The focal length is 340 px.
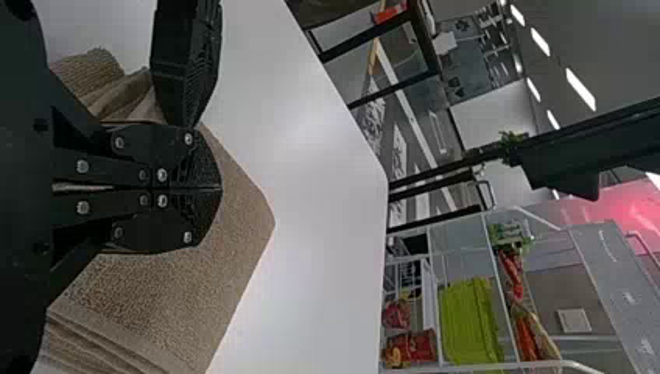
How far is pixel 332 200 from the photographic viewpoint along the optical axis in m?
0.546

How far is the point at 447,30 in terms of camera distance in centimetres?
171.6

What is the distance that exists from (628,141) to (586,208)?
805 mm

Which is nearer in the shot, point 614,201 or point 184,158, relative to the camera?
point 184,158

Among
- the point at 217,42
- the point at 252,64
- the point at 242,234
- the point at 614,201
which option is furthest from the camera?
the point at 614,201

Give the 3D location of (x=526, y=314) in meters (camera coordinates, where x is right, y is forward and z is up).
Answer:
(0.738, 1.290, -0.494)

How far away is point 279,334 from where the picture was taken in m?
0.353

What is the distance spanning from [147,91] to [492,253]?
1591 millimetres

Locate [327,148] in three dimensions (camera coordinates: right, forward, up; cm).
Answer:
(-1.3, 58.7, 6.4)

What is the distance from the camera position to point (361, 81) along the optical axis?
3.643 metres

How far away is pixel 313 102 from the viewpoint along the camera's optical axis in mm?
593

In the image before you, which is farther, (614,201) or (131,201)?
(614,201)

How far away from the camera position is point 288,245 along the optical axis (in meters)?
0.411

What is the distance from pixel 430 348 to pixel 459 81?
6085mm

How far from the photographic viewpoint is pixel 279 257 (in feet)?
1.274

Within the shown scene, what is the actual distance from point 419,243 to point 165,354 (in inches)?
105.15

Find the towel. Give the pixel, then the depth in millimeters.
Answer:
(179, 289), 234 millimeters

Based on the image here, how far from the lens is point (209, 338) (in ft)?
0.799
